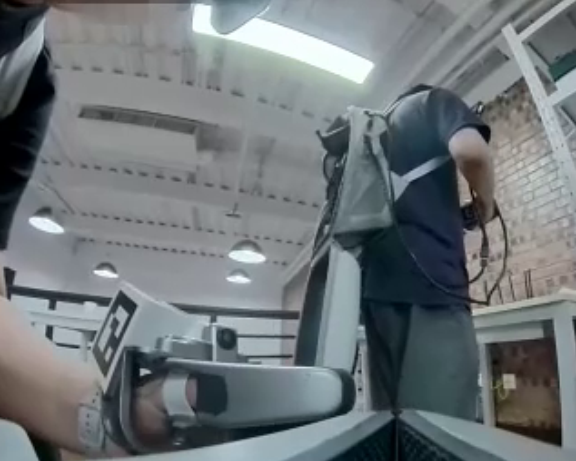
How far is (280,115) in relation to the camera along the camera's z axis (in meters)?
2.824

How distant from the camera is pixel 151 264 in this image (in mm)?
5515

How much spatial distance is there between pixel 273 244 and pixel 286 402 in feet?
18.766

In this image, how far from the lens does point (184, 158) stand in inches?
133.09

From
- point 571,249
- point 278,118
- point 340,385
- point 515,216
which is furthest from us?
point 278,118

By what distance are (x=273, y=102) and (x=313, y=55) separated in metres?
1.144

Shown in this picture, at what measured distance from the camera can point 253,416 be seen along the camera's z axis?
120 millimetres

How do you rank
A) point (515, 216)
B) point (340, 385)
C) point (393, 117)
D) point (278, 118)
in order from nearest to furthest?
point (340, 385) < point (393, 117) < point (515, 216) < point (278, 118)

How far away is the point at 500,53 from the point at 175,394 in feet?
8.148

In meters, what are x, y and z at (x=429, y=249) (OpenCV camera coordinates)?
(0.309, 0.036, 0.555)

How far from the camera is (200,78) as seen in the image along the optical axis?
262.7 cm

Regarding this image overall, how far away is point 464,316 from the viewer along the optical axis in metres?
0.502

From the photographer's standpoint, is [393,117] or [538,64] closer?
[393,117]

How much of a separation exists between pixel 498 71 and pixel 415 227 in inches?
77.85

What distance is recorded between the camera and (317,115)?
9.392ft

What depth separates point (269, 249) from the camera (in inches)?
228.33

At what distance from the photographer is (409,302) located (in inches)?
21.23

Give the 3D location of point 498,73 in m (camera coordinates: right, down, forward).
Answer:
(1.417, -1.281, 1.552)

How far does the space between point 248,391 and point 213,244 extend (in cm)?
567.9

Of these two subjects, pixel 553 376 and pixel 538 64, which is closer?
pixel 553 376

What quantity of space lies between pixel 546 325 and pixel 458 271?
1.571 feet

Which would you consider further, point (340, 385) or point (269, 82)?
point (269, 82)

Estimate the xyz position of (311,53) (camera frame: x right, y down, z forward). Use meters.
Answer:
(0.075, -1.115, 1.681)
